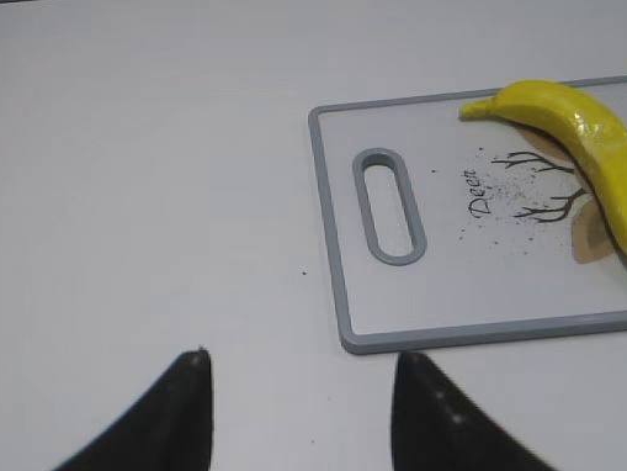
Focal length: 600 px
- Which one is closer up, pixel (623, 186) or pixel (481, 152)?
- Pretty sure it's pixel (623, 186).
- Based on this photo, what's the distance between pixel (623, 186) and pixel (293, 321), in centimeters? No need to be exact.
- Close to 23 cm.
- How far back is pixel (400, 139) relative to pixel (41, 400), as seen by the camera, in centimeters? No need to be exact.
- Pixel (400, 139) is 12 cm farther back.
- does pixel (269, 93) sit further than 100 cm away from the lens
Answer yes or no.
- No.
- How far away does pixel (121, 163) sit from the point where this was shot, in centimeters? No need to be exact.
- About 48 cm.
